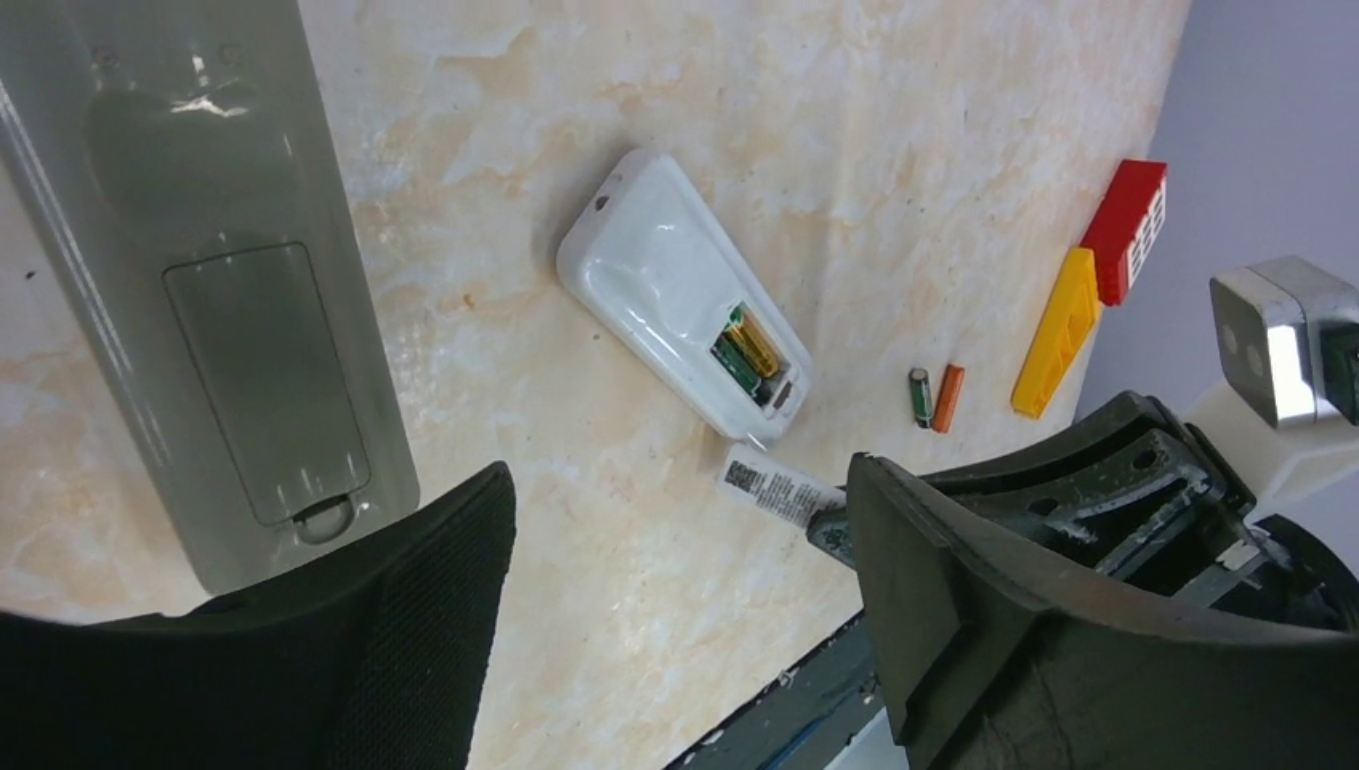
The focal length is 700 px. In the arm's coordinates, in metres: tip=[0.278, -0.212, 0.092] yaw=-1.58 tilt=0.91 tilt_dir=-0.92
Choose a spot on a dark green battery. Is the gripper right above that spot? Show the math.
Dark green battery: pixel (922, 401)
Spot straight below the gripper: (498, 384)
Offset right in the image ≈ 0.268 m
Offset up in the image ≈ -0.081 m
Image right, in the arm's axes = (cos(yaw), sin(yaw)) = (cos(-1.58), sin(-1.58)) = (-0.009, -1.000)
Image up, in the arm's axes = (-sin(yaw), cos(yaw)) = (1.000, -0.009)
Move = offset right * image right + offset up * image up = 0.268 * (-0.009, -1.000) + (-0.081) * (1.000, -0.009) = (-0.083, -0.267) m
New position = tip + move = (0.278, -0.212) + (-0.083, -0.267) = (0.195, -0.479) m
Distance to move = sqrt((-0.083)^2 + (-0.267)^2) = 0.280 m
Lined up (within 0.02 m)? 0.280 >= 0.02, so no
